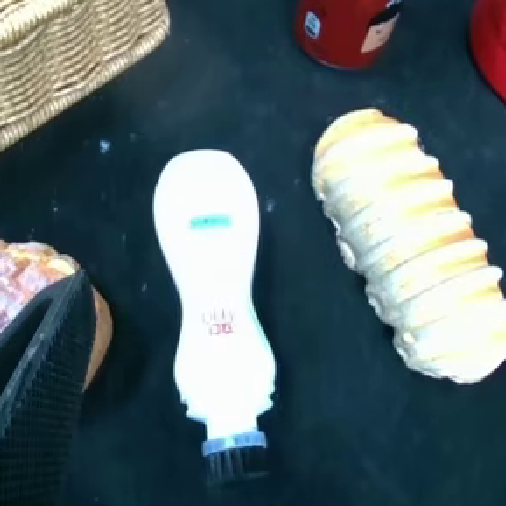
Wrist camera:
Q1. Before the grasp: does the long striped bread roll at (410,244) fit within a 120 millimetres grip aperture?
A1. Yes.

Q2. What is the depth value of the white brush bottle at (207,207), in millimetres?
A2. 253 millimetres.

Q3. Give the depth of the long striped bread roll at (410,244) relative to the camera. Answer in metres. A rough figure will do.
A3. 0.26 metres.

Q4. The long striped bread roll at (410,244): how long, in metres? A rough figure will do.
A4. 0.14 metres.

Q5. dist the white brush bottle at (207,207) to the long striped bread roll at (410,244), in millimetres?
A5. 95 millimetres.

